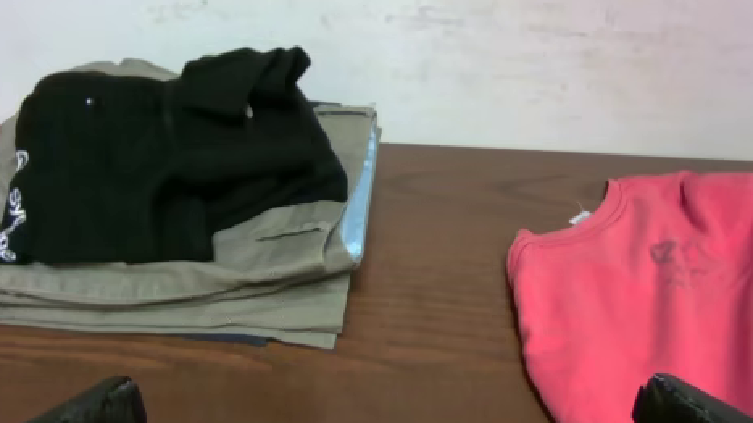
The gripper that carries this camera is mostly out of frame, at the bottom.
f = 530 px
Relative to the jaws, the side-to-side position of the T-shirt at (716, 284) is 0.256m right.
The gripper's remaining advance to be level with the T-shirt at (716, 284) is 0.276m.
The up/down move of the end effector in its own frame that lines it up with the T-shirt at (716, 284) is 0.155m down.
